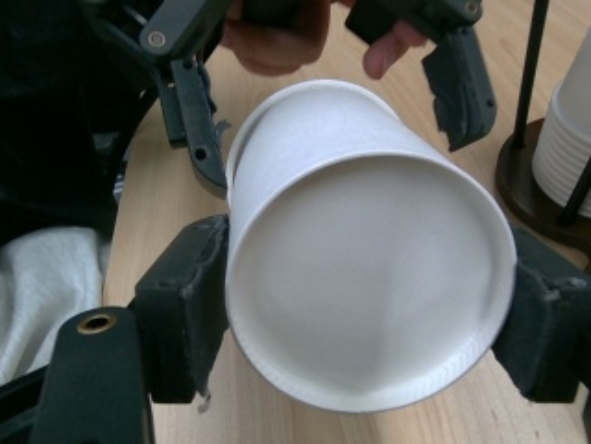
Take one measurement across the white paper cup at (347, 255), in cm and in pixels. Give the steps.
Actual size ≈ 5.2 cm
Edges: (254, 365), (437, 152)
Size in pixels = √((437 - 254)² + (365 - 152)²) = 281 px
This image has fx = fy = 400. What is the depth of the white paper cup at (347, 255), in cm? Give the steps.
Distance = focal length · actual size / size in pixels = 400 · 5.2 / 281 = 7.4 cm
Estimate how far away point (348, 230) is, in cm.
7.3
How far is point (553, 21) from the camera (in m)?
0.36
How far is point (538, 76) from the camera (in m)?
0.32
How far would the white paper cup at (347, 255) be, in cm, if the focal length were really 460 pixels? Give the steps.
Distance = focal length · actual size / size in pixels = 460 · 5.2 / 281 = 8.5 cm
